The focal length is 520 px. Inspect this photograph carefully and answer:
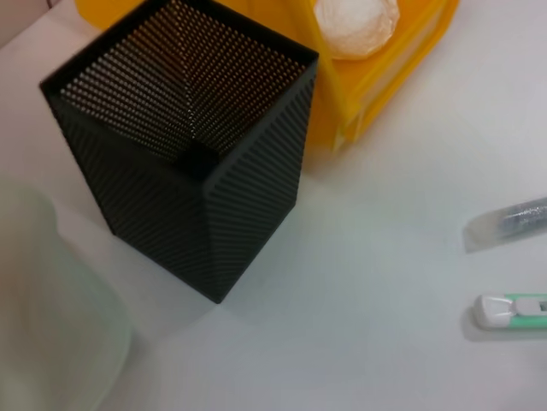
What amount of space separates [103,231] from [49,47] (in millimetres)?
166

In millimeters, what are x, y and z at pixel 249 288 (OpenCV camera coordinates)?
(-10, 46, 302)

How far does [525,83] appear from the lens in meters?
0.386

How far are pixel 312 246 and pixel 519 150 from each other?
0.527 ft

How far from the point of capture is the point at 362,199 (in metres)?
0.334

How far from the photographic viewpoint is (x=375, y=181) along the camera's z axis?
34.1 centimetres

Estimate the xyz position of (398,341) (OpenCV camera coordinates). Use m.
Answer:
(0.072, 0.073, 0.287)

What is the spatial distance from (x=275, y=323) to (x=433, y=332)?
0.087 m

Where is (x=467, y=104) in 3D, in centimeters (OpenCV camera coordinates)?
(14.2, -7.4, 37.6)

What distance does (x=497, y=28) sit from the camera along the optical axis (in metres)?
0.415

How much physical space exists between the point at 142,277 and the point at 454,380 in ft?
0.592

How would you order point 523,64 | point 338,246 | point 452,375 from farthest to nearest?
point 523,64 → point 338,246 → point 452,375

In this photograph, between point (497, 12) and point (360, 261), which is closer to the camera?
point (360, 261)

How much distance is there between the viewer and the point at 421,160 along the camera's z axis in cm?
35.1

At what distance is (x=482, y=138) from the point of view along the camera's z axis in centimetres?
36.1

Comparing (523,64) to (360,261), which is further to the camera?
(523,64)

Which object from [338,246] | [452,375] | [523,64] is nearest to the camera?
[452,375]

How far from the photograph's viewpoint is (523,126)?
36.6 centimetres

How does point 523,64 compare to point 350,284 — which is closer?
point 350,284

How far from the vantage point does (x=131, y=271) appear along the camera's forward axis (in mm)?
307

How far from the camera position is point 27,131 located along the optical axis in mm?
356

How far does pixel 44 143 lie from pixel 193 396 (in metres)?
0.197

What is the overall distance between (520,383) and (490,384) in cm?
1.6
